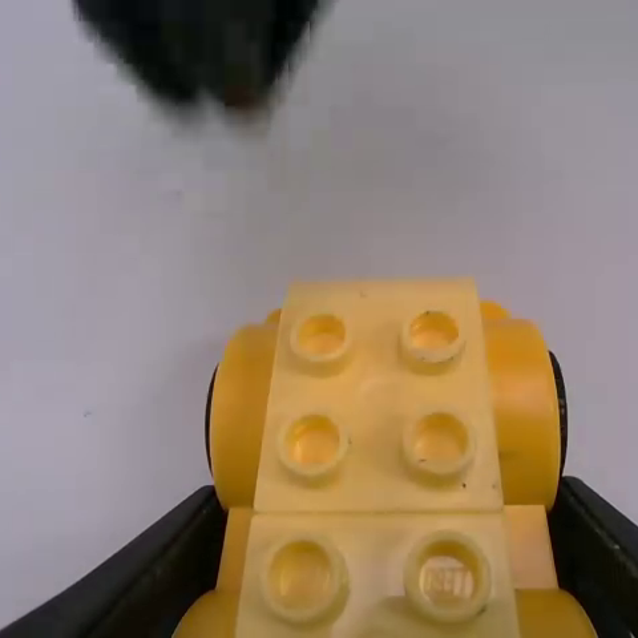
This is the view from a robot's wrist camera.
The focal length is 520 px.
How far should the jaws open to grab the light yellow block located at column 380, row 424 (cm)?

3.1 centimetres

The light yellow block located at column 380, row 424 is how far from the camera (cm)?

7.0 centimetres

